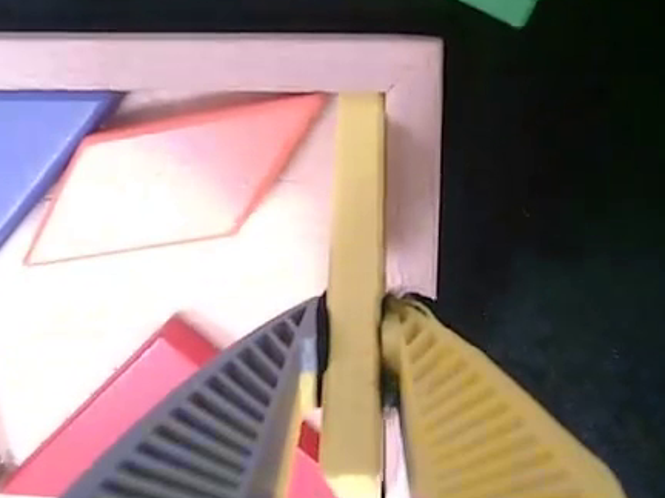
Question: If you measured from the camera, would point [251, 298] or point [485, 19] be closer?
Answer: point [485, 19]

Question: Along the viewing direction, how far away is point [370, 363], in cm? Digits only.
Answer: 12

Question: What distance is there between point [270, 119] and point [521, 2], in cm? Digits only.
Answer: 5

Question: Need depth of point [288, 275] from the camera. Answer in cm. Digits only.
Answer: 15

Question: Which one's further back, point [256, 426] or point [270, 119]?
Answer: point [270, 119]

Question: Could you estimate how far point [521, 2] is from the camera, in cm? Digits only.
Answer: 11

